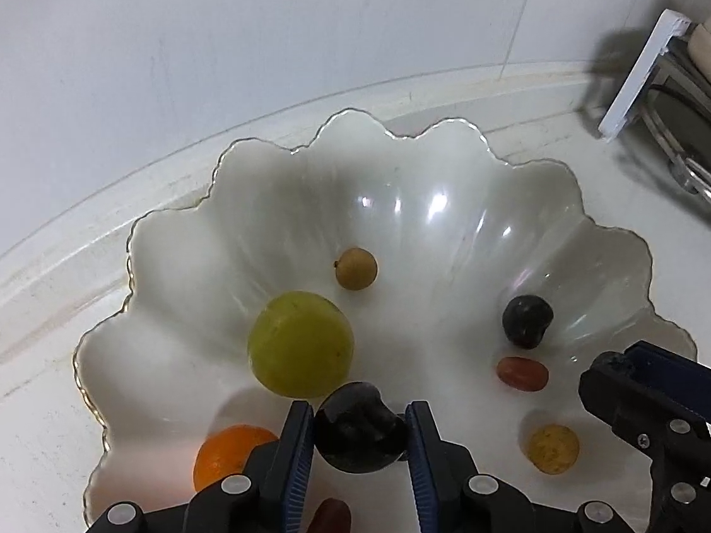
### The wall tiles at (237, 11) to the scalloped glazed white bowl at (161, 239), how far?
around 4.5 inches

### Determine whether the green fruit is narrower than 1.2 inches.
no

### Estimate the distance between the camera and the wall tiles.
around 5.2 inches

